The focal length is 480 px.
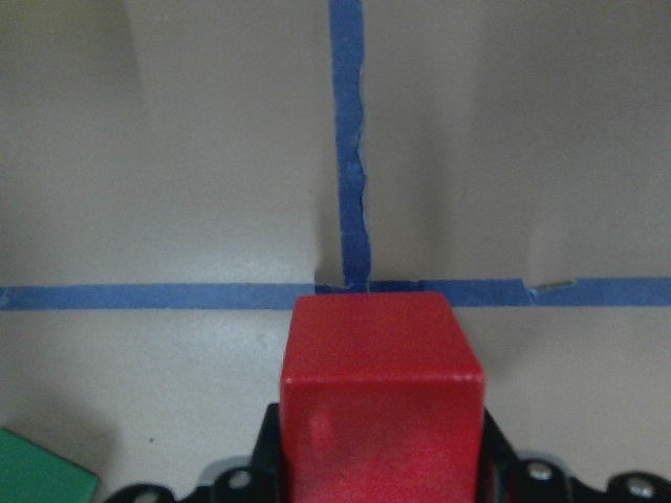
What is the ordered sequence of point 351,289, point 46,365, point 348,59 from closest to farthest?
point 348,59
point 351,289
point 46,365

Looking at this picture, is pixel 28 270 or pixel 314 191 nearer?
pixel 314 191

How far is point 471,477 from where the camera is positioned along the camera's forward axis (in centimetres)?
12.5

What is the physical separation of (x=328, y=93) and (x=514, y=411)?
127 mm

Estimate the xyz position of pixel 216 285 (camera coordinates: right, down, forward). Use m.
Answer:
(-0.045, 0.013, 0.173)

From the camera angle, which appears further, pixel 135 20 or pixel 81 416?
pixel 81 416

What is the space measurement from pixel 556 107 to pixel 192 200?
118 mm

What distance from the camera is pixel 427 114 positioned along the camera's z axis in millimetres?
147

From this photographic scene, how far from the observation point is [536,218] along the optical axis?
15.2 centimetres

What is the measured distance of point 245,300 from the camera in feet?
0.568

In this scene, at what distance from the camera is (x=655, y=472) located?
0.173 meters

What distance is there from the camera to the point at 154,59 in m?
0.152

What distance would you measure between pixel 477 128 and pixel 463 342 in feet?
0.210

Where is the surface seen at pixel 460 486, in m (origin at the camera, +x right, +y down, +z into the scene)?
(0.031, 0.062, 0.125)

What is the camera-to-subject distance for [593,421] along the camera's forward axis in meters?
0.170

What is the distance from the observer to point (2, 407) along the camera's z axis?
20.3cm

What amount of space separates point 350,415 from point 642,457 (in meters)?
0.123

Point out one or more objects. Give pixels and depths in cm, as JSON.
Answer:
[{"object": "red block", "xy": [383, 398], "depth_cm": 11.7}]
